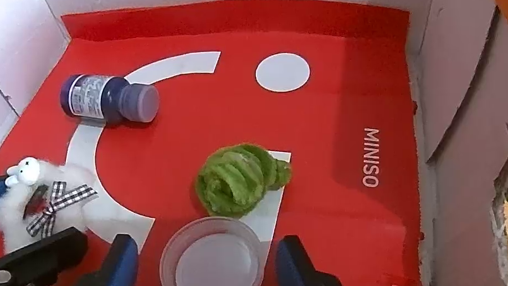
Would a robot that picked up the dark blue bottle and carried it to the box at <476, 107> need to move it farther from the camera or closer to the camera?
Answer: closer
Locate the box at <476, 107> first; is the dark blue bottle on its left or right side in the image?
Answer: left
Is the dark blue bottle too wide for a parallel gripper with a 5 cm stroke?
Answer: no
